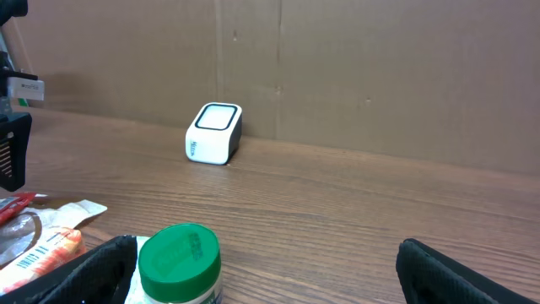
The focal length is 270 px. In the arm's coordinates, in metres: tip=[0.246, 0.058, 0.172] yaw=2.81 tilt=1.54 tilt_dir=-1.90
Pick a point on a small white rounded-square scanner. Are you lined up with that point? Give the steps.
Small white rounded-square scanner: pixel (214, 131)
Where the gripper would land if lowered straight down: below the picture
Offset right in the picture ~ -0.102 m
Offset up in the picture ~ 0.416 m
Picture right, in the arm's axes = (cos(yaw), sin(yaw)) = (cos(2.81), sin(2.81)) = (-0.946, 0.326)
Picture up, in the arm's axes = (-sin(yaw), cos(yaw)) = (-0.326, -0.946)
Move = offset right * picture right + offset up * picture up = -0.102 * (-0.946, 0.326) + 0.416 * (-0.326, -0.946) = (-0.039, -0.427) m
Target = tip + move = (0.246, 0.058) + (-0.039, -0.427) = (0.207, -0.369) m
Distance to move = sqrt((-0.039)**2 + (-0.427)**2) = 0.429 m
Lined up (within 0.02 m)? 0.429 >= 0.02, so no
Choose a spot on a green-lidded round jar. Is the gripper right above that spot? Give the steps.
Green-lidded round jar: pixel (179, 254)
Where the gripper would land if lowered straight down: below the picture
Offset right in the picture ~ -0.070 m
Offset up in the picture ~ 0.093 m
Picture right, in the arm's axes = (cos(yaw), sin(yaw)) = (cos(2.81), sin(2.81)) = (-0.946, 0.326)
Picture up, in the arm's axes = (-sin(yaw), cos(yaw)) = (-0.326, -0.946)
Move = offset right * picture right + offset up * picture up = -0.070 * (-0.946, 0.326) + 0.093 * (-0.326, -0.946) = (0.036, -0.111) m
Target = tip + move = (0.246, 0.058) + (0.036, -0.111) = (0.282, -0.053) m
Distance to move = sqrt(0.036**2 + (-0.111)**2) = 0.117 m
Lined up (within 0.02 m)? 0.117 >= 0.02, so no
